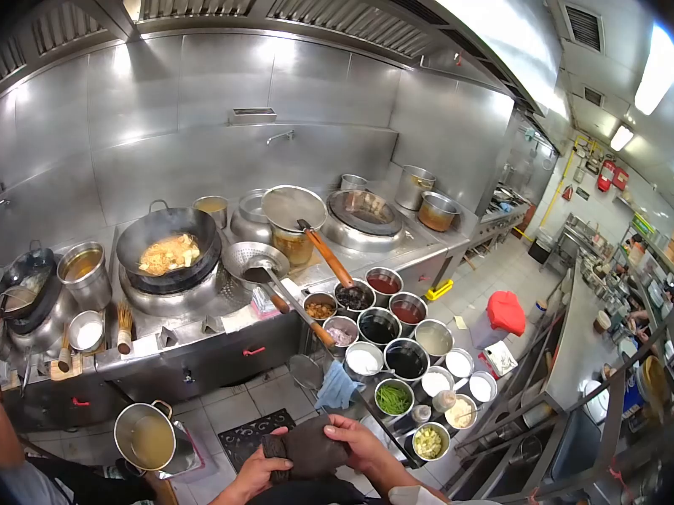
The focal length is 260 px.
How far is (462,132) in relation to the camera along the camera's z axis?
1564 mm

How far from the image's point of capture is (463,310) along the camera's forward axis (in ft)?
7.387

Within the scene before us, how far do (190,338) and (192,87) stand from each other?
1.277 metres

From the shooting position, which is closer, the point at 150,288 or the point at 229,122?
the point at 150,288

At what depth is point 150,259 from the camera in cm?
86.0

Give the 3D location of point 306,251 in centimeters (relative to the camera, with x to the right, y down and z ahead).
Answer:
(-13.9, -0.5, 119.5)

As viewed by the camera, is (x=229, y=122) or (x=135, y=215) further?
(x=229, y=122)

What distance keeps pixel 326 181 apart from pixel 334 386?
132.7cm

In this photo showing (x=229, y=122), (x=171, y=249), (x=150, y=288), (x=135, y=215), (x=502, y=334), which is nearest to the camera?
(x=150, y=288)

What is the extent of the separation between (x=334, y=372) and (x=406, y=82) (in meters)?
2.155

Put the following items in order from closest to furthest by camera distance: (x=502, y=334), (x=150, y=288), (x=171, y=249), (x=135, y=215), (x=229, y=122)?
1. (x=150, y=288)
2. (x=171, y=249)
3. (x=135, y=215)
4. (x=229, y=122)
5. (x=502, y=334)

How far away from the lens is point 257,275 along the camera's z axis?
1032 mm

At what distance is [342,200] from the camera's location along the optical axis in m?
1.635

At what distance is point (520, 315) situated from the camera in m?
1.623

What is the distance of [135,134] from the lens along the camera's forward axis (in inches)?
37.82

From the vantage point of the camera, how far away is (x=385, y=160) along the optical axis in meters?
2.108

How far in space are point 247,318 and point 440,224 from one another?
1365 millimetres

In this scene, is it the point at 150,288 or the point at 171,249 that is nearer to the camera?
the point at 150,288

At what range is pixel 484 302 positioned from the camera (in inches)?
92.67

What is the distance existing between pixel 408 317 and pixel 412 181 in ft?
3.847

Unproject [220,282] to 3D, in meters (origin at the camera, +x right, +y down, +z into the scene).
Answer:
(-0.475, 0.123, 0.983)

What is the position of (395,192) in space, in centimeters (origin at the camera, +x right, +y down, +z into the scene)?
(45.7, -47.2, 195.8)

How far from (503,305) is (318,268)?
4.853 ft
